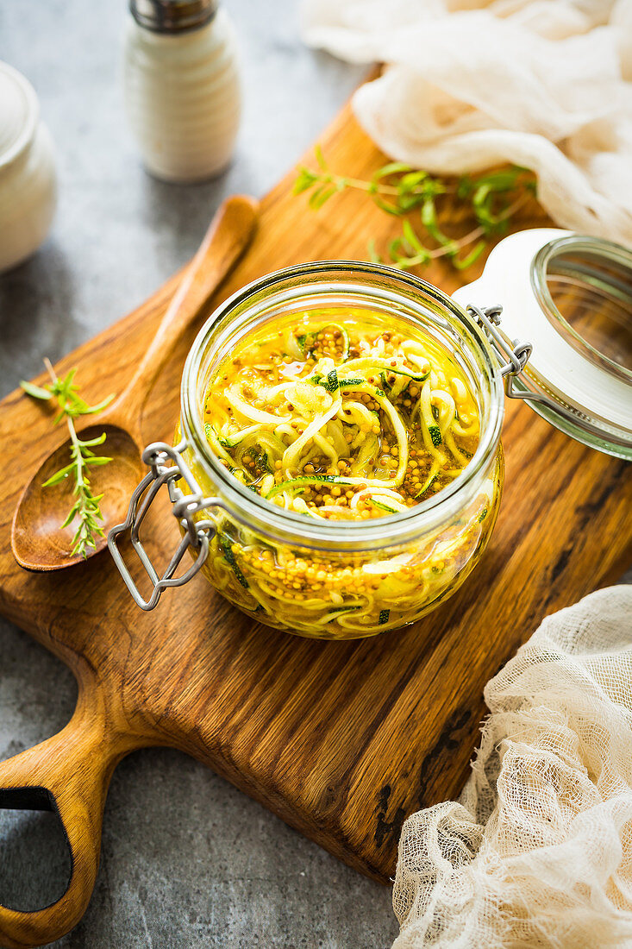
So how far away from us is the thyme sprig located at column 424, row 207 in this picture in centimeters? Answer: about 47.8 cm
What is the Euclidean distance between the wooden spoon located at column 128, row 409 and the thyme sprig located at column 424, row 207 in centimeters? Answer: about 14.8 cm
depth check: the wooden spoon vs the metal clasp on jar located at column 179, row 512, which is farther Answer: the wooden spoon
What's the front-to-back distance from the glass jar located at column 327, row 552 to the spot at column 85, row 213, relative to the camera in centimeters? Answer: about 21.8 cm
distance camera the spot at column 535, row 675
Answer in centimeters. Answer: about 38.2 cm
